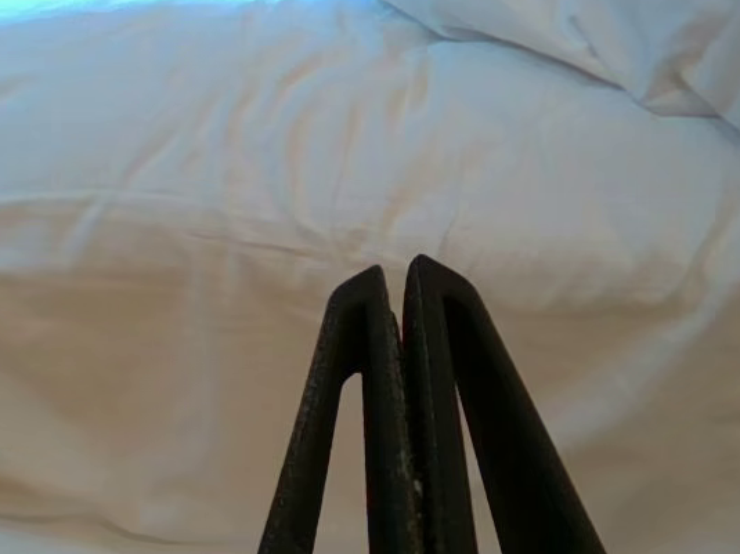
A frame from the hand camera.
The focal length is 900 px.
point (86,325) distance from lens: 0.450 meters
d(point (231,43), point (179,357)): 0.175 meters
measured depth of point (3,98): 0.470 meters
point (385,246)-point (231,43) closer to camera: Point (385,246)
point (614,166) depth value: 0.419 meters
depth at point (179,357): 0.450 meters
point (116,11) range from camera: 0.533 meters
